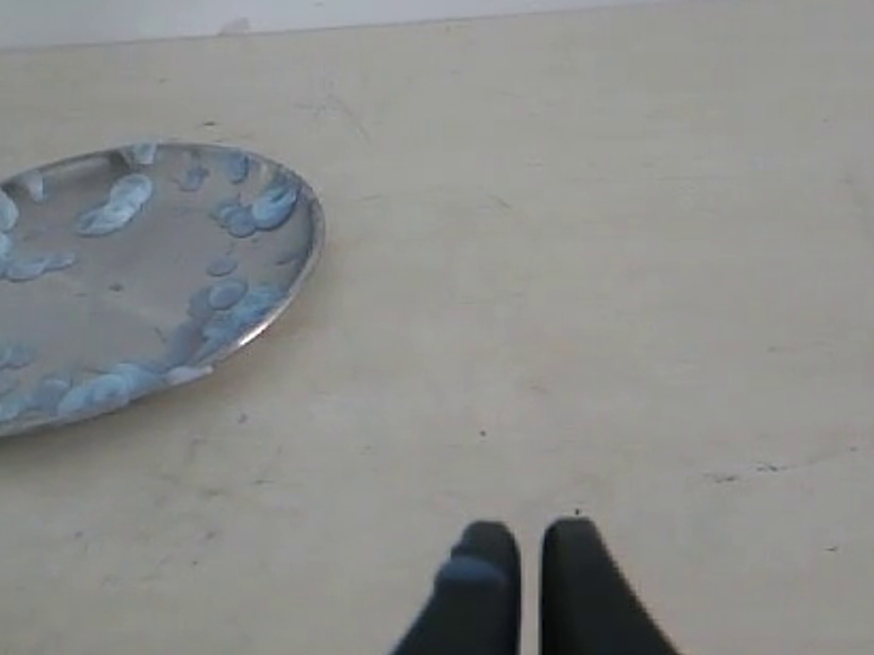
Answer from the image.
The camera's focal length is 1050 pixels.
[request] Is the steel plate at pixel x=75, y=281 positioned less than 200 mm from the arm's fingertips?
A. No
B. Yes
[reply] A
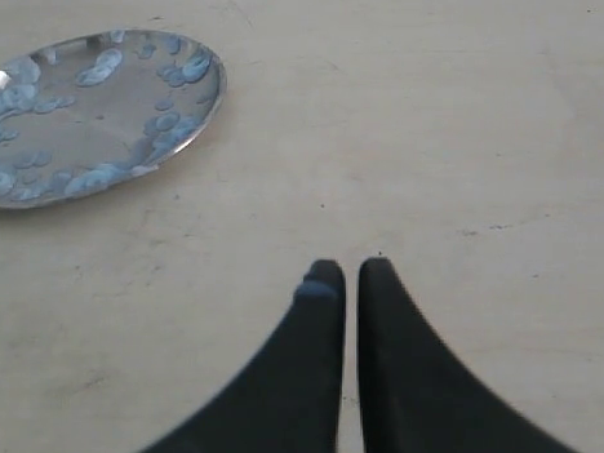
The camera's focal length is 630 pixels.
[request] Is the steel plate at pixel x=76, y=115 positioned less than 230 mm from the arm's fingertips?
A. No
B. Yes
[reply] A
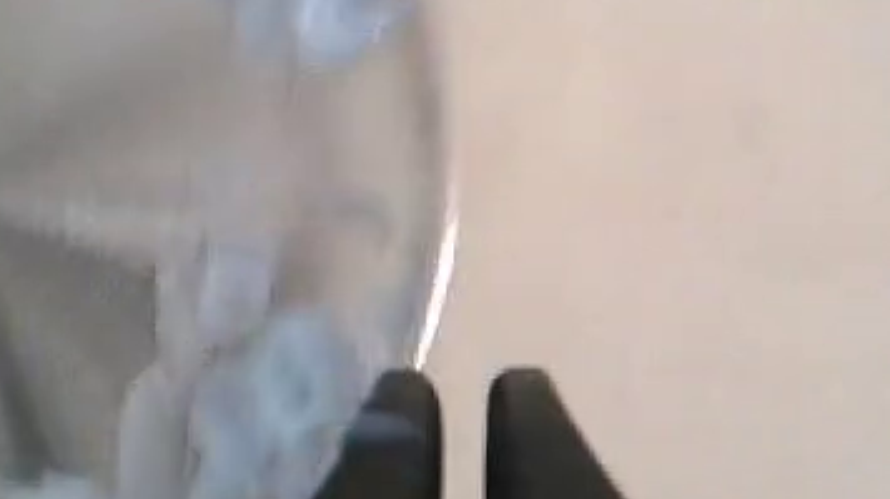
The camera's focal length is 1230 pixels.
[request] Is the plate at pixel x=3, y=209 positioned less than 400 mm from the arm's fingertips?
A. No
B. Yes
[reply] B
